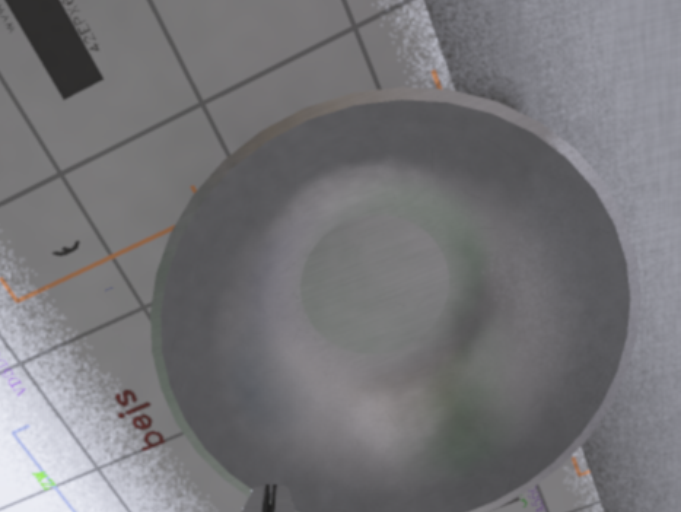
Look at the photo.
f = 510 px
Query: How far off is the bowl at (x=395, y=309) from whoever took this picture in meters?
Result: 0.198
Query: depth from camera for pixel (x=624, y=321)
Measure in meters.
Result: 0.155
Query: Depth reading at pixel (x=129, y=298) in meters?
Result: 0.193
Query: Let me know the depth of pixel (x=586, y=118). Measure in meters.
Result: 0.186
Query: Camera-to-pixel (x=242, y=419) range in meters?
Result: 0.177
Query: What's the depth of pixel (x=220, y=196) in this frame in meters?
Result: 0.145
